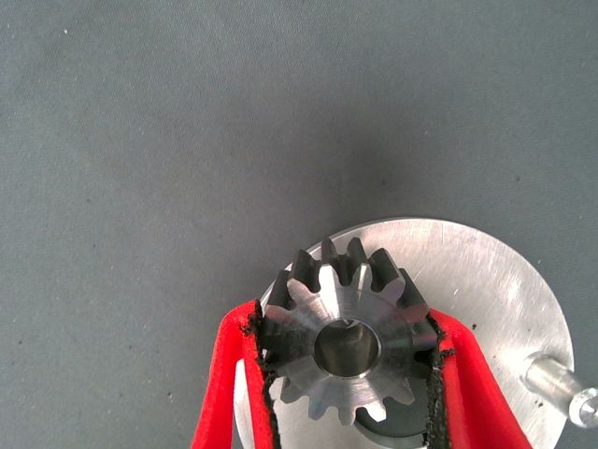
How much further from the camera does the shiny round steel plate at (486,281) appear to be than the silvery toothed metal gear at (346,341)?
48 millimeters

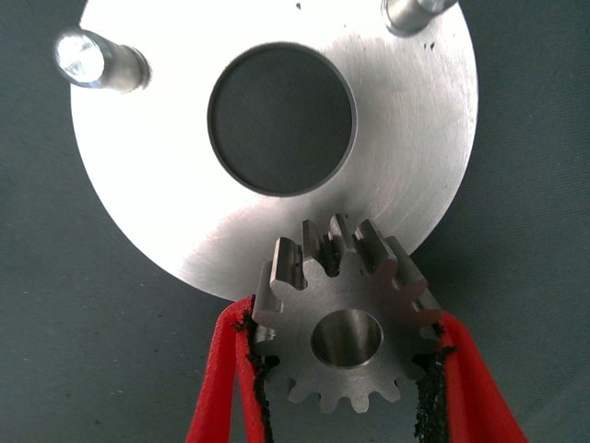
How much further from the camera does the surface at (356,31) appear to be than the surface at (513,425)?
51 millimeters

